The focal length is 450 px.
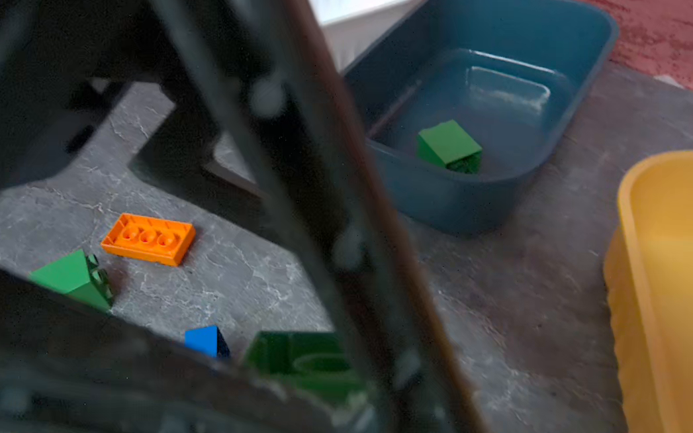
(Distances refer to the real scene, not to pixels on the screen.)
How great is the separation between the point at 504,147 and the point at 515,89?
0.081 meters

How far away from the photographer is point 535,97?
0.420 m

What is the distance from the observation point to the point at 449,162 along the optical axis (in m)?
0.329

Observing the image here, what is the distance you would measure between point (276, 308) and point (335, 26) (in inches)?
10.01

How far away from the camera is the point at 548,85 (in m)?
0.428

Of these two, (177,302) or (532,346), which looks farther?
(177,302)

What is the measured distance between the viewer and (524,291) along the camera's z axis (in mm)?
297

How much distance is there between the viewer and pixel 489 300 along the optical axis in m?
0.294

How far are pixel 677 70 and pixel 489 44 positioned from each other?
175 mm

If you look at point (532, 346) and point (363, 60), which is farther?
point (363, 60)

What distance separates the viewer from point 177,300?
0.308 m

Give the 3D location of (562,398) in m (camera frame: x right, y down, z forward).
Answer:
(0.117, 0.093, 0.253)

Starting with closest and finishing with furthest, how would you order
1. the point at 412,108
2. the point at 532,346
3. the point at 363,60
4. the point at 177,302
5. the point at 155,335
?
the point at 155,335, the point at 532,346, the point at 177,302, the point at 363,60, the point at 412,108

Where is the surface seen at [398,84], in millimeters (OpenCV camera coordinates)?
(47, -117, 427)

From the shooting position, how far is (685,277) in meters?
0.290

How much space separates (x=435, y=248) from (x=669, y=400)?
15.9cm

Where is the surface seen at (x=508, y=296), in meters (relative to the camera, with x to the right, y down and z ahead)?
(0.102, 0.048, 0.295)

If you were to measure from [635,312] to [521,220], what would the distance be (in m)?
0.123

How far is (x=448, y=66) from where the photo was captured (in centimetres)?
46.0

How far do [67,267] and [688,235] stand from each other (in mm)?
408

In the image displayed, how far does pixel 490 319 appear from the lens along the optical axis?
286 millimetres

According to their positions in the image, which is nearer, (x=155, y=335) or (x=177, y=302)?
(x=155, y=335)

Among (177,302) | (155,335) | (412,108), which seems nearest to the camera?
(155,335)
